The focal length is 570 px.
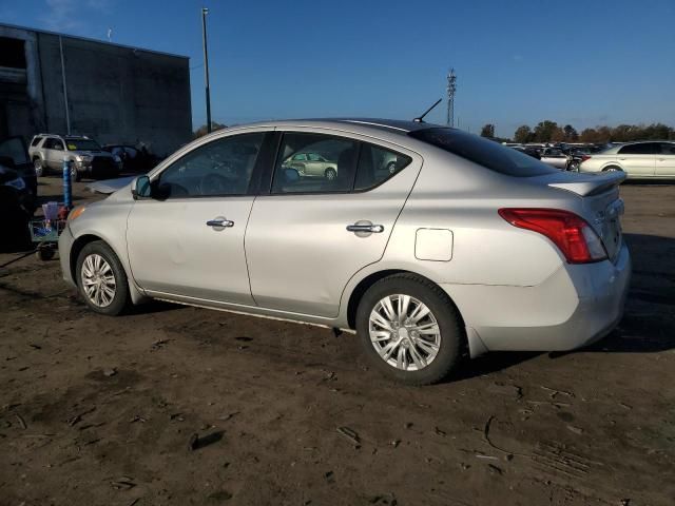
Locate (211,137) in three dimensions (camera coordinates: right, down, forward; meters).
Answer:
(-0.99, -0.90, 4.49)

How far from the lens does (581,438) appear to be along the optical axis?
3.00m

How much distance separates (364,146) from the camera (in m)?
3.77

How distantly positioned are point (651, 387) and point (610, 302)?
0.75m

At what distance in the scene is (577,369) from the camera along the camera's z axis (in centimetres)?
387

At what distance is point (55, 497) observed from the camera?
257cm

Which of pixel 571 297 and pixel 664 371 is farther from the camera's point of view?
pixel 664 371

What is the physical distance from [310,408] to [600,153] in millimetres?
20430

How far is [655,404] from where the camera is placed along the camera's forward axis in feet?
11.0

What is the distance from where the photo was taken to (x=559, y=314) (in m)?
3.15

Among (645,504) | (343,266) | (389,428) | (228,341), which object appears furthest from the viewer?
(228,341)

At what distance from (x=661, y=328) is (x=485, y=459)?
2619mm

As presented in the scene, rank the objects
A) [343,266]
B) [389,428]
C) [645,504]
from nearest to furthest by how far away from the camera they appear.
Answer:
1. [645,504]
2. [389,428]
3. [343,266]

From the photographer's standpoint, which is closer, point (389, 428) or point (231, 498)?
point (231, 498)

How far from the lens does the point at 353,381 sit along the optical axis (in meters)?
3.72

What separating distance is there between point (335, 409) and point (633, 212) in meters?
11.6

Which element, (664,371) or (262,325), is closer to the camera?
(664,371)

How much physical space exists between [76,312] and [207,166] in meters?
1.99

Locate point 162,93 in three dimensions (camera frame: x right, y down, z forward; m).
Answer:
(-13.97, -12.78, 45.84)

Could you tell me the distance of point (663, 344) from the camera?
4.28 meters

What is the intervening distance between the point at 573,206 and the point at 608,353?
1525 mm

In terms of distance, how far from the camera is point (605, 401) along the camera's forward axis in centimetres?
341

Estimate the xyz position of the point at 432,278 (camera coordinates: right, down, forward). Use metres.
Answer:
(0.56, 0.15, 3.37)
